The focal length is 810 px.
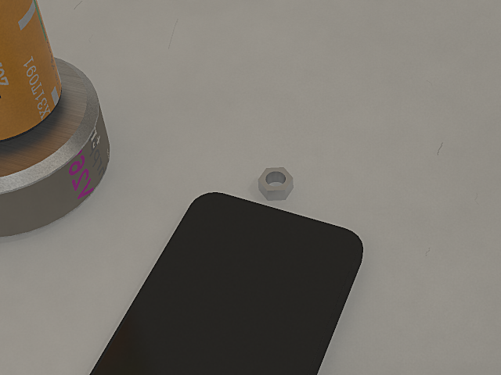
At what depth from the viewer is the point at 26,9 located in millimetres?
291

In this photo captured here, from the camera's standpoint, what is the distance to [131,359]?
0.284 m

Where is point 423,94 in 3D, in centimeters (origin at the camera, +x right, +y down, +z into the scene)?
(8.1, -4.4, 37.8)

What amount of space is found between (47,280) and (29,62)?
0.085 meters

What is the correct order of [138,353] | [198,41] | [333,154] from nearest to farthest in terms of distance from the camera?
[138,353]
[333,154]
[198,41]

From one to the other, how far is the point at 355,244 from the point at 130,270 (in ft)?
0.292

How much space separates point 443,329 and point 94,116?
16.2cm

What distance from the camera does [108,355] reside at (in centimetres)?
28.6

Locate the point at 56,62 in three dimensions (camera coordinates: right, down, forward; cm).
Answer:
(-8.4, -5.4, 35.1)

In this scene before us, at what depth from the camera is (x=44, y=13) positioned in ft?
1.423

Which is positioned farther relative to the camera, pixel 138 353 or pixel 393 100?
pixel 393 100

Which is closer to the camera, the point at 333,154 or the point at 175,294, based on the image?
the point at 175,294

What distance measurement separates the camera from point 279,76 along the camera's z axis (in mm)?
391

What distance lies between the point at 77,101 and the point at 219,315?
10.9 centimetres

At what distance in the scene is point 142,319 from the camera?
0.967 feet

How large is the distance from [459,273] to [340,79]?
120 millimetres

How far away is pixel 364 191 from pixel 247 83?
86mm

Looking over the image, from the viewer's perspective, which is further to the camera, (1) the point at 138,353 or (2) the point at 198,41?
(2) the point at 198,41

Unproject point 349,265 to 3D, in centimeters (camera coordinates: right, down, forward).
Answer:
(3.8, 3.0, 30.6)

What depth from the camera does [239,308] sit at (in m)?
0.296

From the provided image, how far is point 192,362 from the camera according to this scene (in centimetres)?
28.2

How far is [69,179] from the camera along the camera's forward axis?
32.4cm

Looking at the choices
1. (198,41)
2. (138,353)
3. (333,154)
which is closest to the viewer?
(138,353)
